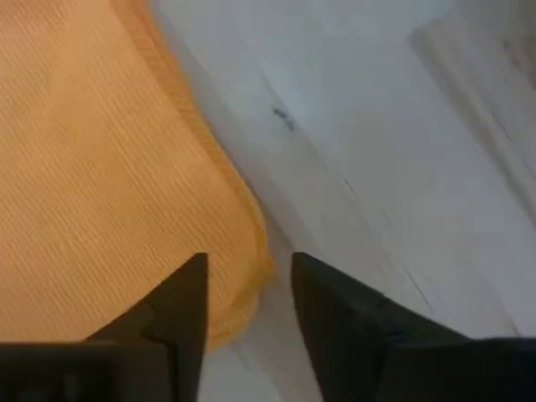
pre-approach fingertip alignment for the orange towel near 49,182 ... Left by 3 inches, then up by 1 inch
